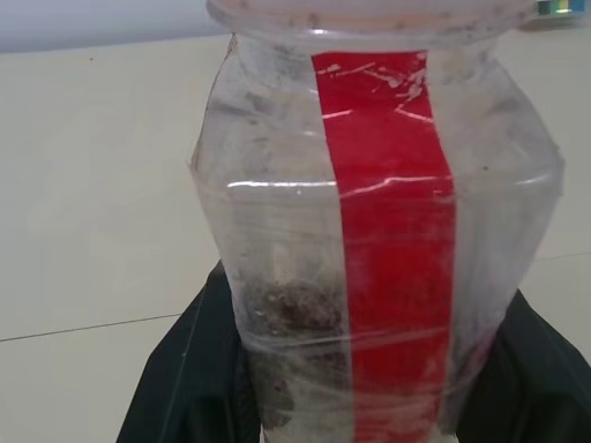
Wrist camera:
Input: Now find how far the spot at (517, 361) is from the red label strip at (386, 285).
A. 22 millimeters
B. 39 millimeters
Output: A.
Input: Checking: how far is the spot at (517, 361) from my camera right now?
A. 216 millimeters
B. 61 millimeters
C. 115 millimeters
D. 32 millimeters
Output: B.
Input: If I'm looking through this camera, how far away is the spot at (203, 366)?
A. 31 millimeters
B. 15 millimeters
C. 61 millimeters
Output: C.
Input: Estimate depth: the red label strip at (386, 285).
A. 29 millimeters
B. 228 millimeters
C. 114 millimeters
D. 57 millimeters
Output: D.
Input: Estimate depth: the spot at (427, 404).
A. 64 millimeters
B. 34 millimeters
C. 123 millimeters
D. 236 millimeters
Output: A.
